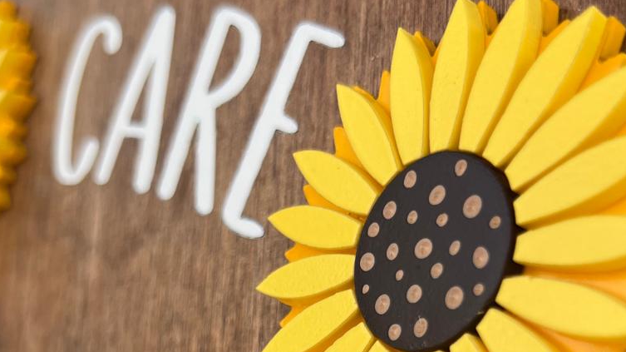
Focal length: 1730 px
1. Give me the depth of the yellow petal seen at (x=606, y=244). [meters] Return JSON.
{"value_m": 0.274}
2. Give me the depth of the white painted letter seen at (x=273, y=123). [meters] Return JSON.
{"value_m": 0.347}
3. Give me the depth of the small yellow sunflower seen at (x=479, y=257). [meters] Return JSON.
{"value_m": 0.289}
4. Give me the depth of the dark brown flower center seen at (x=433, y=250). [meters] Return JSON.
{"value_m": 0.295}
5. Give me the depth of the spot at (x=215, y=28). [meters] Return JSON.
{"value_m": 0.366}
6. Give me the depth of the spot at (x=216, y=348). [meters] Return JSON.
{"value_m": 0.350}
